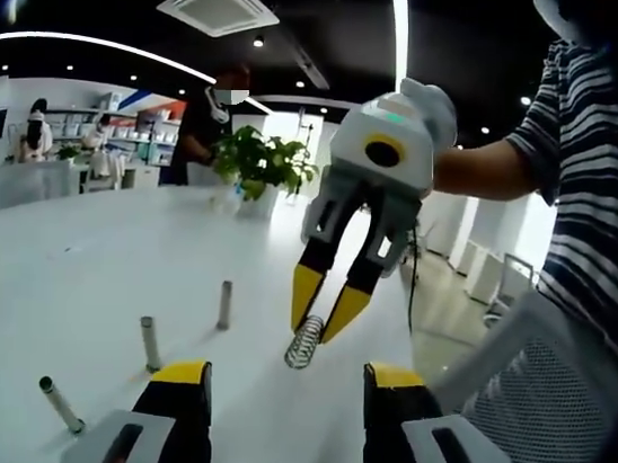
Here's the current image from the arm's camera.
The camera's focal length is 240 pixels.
(1) What is the distance between the camera and the spot at [495, 232]? (in centimetres) No need to be exact.
Solution: about 383cm
(2) What is the distance between the camera and the spot at [230, 258]? (in centimetres) No need to be exact.
Solution: about 43cm
(3) What is the distance between the camera and the spot at [147, 160]? (in centimetres) No need to be exact.
Solution: about 314cm
